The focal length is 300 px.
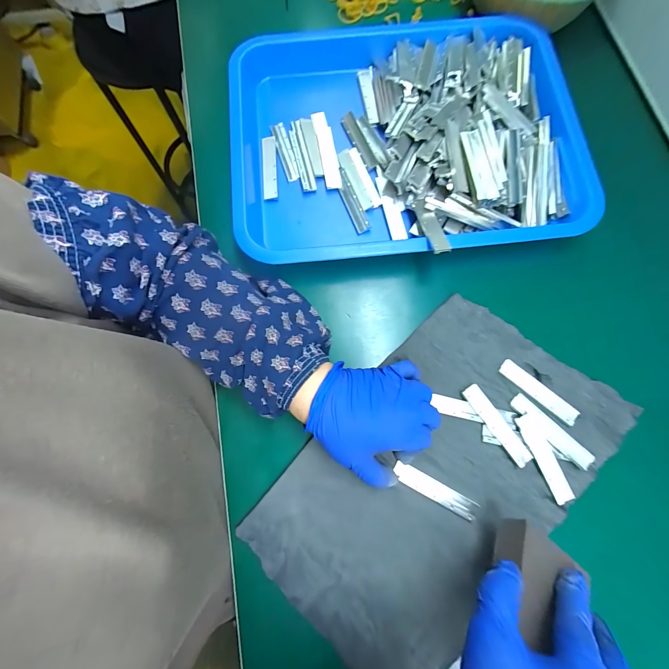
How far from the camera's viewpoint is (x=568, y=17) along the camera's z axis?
0.381 m

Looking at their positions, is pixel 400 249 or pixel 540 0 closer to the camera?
pixel 400 249

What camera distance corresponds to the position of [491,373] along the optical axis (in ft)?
0.984

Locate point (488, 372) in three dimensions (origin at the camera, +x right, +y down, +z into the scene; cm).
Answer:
(15.6, 3.9, 30.0)

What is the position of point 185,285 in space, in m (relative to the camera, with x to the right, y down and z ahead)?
(-0.121, -0.040, 0.241)

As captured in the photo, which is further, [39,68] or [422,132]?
[39,68]

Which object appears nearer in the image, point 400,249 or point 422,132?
point 400,249

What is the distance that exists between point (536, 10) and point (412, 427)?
51.6 cm

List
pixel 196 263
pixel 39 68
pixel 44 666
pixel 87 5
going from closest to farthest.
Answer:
1. pixel 44 666
2. pixel 196 263
3. pixel 87 5
4. pixel 39 68

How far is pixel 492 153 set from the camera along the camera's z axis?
0.319 m

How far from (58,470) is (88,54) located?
0.908 m

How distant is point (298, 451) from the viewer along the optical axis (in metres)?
0.283

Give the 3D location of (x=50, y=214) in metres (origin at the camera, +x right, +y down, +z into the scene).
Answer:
(-0.178, -0.075, 0.186)

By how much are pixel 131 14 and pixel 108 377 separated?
72.2cm

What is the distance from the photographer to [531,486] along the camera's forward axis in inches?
10.82

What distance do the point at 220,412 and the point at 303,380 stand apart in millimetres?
113

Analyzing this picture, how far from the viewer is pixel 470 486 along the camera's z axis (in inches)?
10.88

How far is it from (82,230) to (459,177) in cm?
33.5

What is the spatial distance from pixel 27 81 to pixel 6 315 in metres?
2.129

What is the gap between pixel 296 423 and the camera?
0.954 ft

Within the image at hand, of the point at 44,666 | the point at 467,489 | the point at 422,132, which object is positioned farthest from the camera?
the point at 422,132

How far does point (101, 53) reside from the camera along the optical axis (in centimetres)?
61.6

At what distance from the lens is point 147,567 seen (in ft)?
0.553
